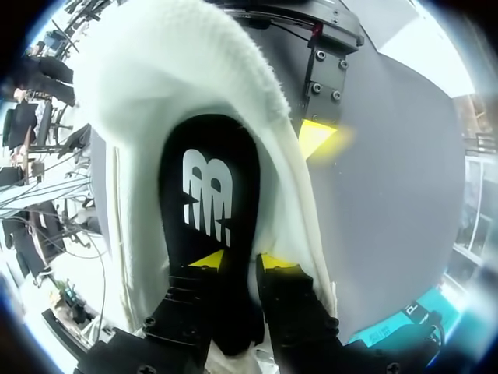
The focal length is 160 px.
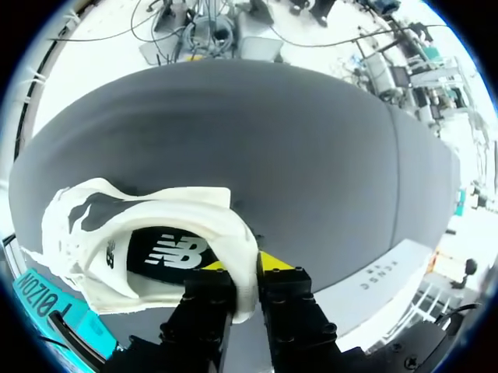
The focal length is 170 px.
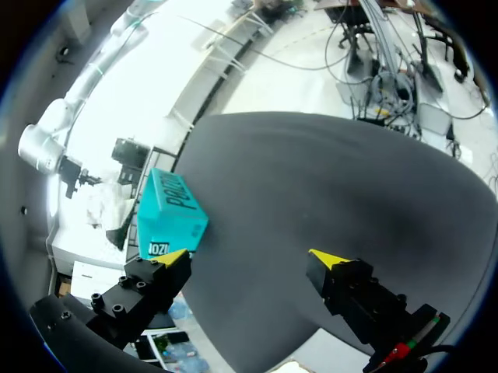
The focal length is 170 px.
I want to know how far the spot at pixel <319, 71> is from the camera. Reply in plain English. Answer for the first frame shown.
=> Judging by eye, the spot at pixel <319, 71> is 6.3 cm from the camera.
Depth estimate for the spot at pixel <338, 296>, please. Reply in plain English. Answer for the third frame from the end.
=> In camera coordinates, the spot at pixel <338, 296> has a depth of 13.4 cm.
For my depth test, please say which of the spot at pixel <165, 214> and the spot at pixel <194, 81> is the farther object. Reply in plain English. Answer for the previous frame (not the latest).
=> Between the spot at pixel <165, 214> and the spot at pixel <194, 81>, the greater distance from the camera belongs to the spot at pixel <194, 81>.
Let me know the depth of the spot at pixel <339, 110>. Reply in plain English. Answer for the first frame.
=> The distance between the lens and the spot at pixel <339, 110> is 7.0 cm.
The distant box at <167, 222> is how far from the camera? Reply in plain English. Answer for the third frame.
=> The photo places the distant box at <167, 222> at a depth of 40.0 cm.
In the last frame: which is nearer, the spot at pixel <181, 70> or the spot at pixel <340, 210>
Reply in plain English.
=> Of the spot at pixel <181, 70> and the spot at pixel <340, 210>, the one in front from the camera's view is the spot at pixel <340, 210>.
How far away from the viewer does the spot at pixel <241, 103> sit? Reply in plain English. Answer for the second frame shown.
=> The camera's distance to the spot at pixel <241, 103> comes out to 17.1 cm.
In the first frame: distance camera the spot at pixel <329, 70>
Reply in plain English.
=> The range from the camera to the spot at pixel <329, 70> is 6.2 cm.
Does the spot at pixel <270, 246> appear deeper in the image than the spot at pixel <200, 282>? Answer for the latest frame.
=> no
